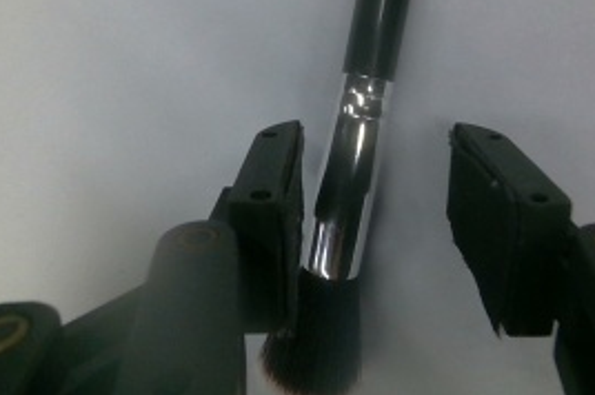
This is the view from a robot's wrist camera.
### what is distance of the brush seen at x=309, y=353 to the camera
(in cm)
9.2 cm

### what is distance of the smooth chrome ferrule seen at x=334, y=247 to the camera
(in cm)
9.3 cm

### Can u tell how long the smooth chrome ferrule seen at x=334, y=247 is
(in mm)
39 mm

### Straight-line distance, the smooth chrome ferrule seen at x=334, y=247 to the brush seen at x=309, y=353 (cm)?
2.1 cm

